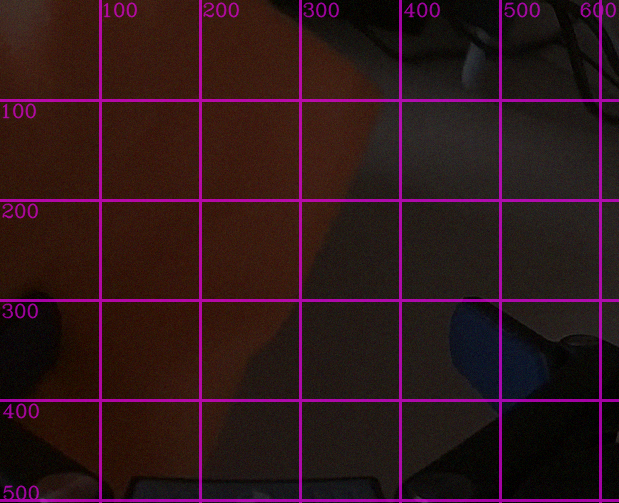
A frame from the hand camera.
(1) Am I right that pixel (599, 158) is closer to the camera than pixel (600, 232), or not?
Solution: no
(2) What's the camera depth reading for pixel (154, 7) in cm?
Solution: The camera is 12.0 centimetres from pixel (154, 7).
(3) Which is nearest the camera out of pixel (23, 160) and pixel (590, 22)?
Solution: That's pixel (23, 160).
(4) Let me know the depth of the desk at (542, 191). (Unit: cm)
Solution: Roughly 29.2 centimetres from the viewpoint.
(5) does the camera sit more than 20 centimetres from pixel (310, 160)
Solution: no
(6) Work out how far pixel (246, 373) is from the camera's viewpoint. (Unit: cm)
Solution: The depth is 18.6 centimetres.
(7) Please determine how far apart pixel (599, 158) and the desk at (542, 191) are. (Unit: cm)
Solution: Around 7.1 centimetres, point to point.
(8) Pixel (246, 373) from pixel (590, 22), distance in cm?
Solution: About 24.8 centimetres apart.
